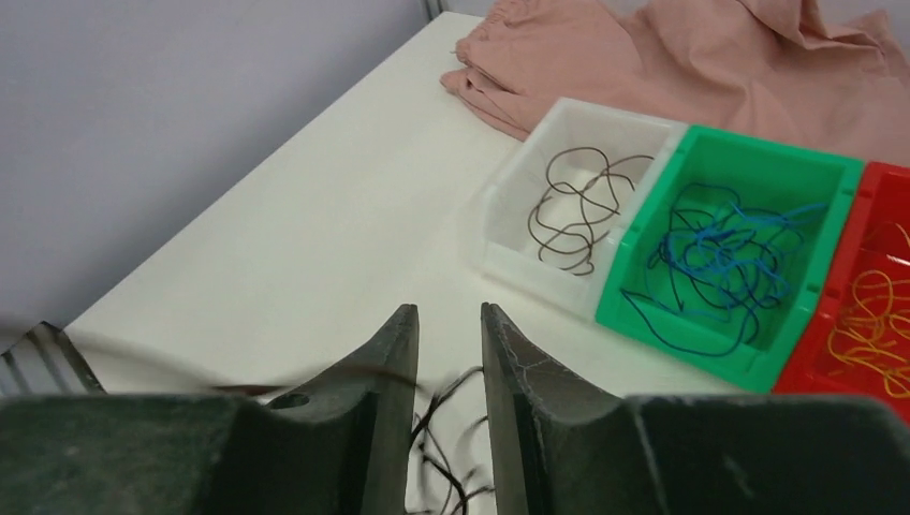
<question>How long is a straight line from the fingertips to the white bin at (580, 123) in inches? Round it. Number only.</question>
<answer>14</answer>
<question>The distance from the gripper fingertips to the green plastic bin at (784, 177) is what in inches? Round it. Number only.</question>
<answer>14</answer>
